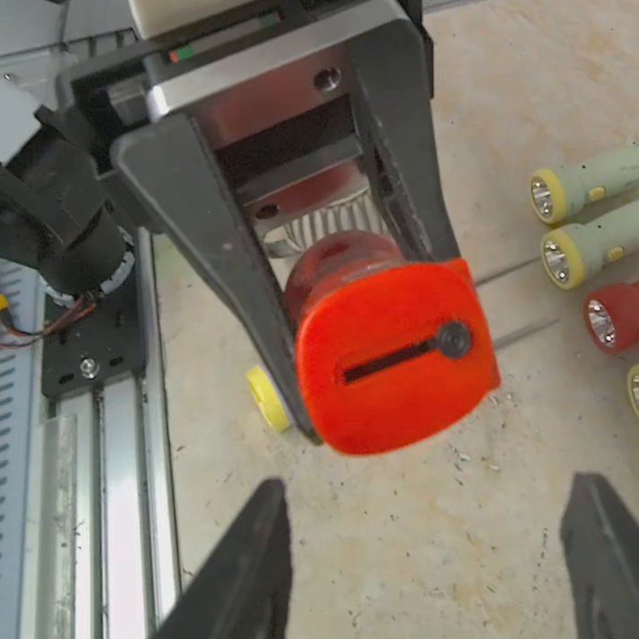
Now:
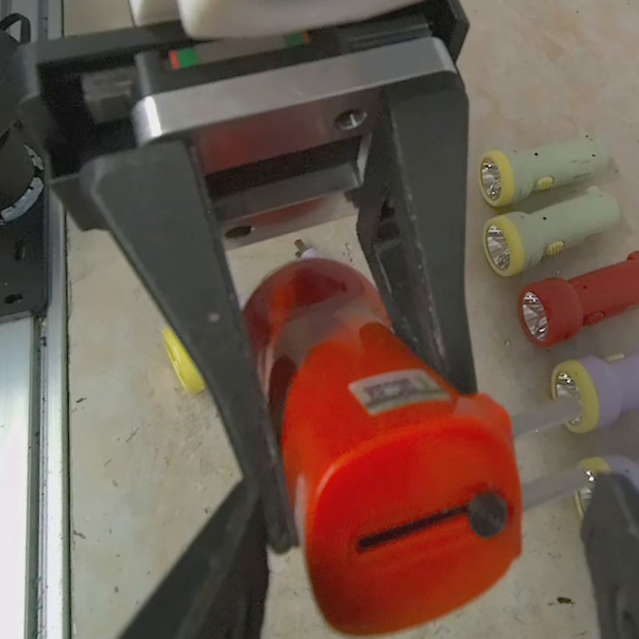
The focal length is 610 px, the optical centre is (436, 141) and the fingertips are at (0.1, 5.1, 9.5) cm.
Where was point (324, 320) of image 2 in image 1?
[341, 262]
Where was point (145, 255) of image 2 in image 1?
[167, 207]
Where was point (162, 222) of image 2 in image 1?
[175, 176]
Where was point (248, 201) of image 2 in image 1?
[267, 181]
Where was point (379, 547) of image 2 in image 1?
[363, 378]
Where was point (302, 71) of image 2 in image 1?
[276, 43]
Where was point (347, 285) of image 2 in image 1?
[365, 241]
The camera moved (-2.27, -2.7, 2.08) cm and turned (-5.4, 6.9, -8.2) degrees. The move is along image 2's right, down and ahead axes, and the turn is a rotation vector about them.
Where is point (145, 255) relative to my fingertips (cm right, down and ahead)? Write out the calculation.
In image 1: (167, 207)
Lens distortion: small
Corrected for the turn = (167, 207) rotated by (5.4, -6.9, 8.2) degrees = (72, 105)
Disparity in y = 105 − 255 = -150 px
Pixels from centre = 105 − 141 = -36 px
Depth = (focal length × move down − pixels from centre × move ahead) ÷ disparity = (610 × (-2.7) − (-36) × 2.08) ÷ (-150) = (-1647 − (-74.88)) ÷ (-150) = -1572.12 ÷ (-150) = 10.5 cm
Right of the camera ≈ -5.0 cm
Down from the camera ≈ 1.8 cm
Offset = (right, down, depth) − fingertips = (-5.0, 1.8, 10.5) − (0.1, 5.1, 9.5) = (-5.1, -3.3, 1.0) cm
Between the fingers? no
